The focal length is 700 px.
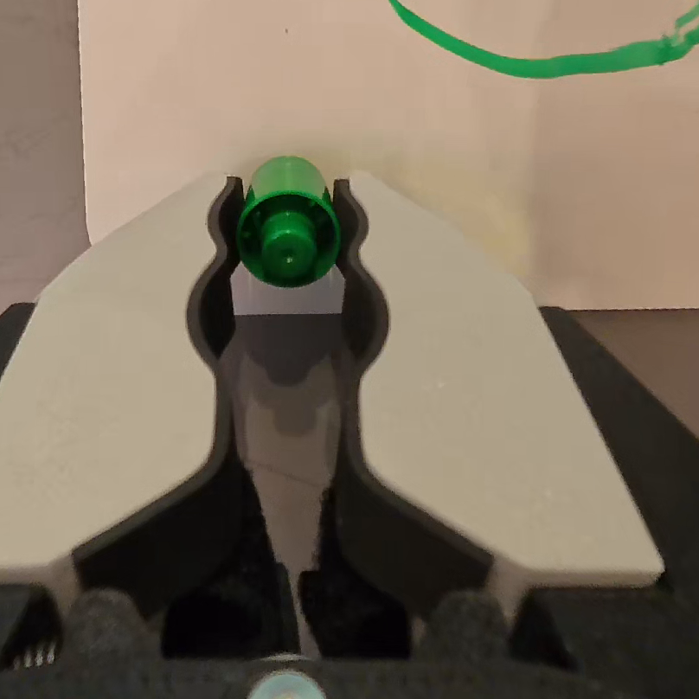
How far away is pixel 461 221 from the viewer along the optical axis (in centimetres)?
14.8

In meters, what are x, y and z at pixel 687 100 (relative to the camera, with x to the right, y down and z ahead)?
(0.069, -0.054, 0.146)

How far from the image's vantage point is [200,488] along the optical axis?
0.071m

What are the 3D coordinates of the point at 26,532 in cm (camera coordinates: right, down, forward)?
(-3.1, 1.6, 6.6)

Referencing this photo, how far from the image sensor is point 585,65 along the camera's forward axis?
142 millimetres

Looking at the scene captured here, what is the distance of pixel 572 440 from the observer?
0.080 m

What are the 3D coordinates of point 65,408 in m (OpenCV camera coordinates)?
(-0.032, 0.006, 0.077)

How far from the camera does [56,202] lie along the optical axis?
140 mm

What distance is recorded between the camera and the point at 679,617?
66 millimetres

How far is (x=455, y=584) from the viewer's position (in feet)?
0.235

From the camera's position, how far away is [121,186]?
14.0 centimetres

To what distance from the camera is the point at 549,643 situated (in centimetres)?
6.6
